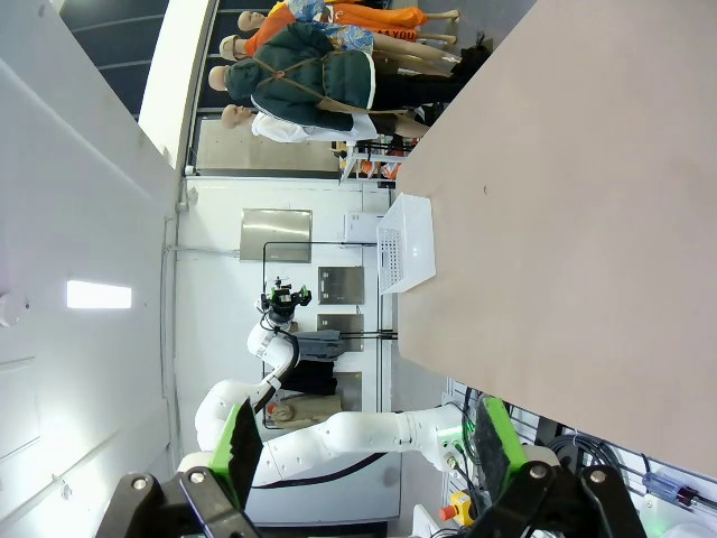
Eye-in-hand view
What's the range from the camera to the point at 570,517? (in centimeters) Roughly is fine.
The point at 570,517 sits about 8 cm away.

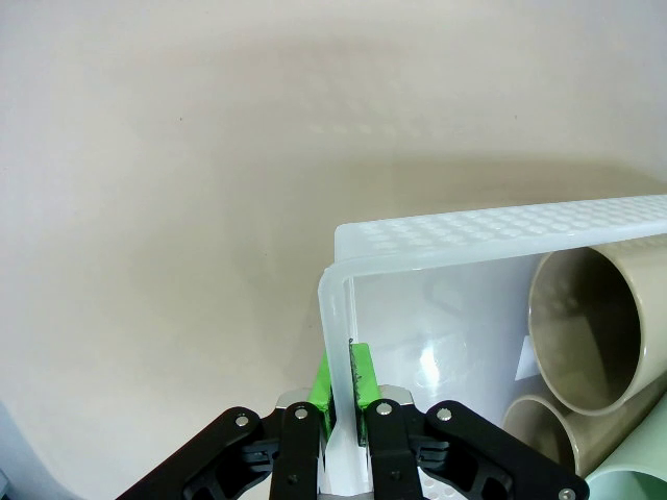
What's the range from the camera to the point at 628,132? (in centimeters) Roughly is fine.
The point at 628,132 sits about 17 cm away.

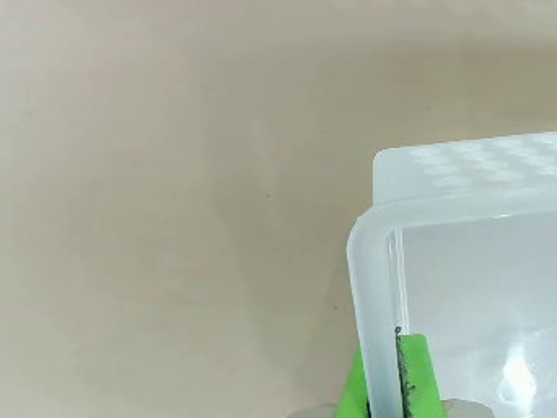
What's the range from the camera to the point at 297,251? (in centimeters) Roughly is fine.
The point at 297,251 sits about 23 cm away.

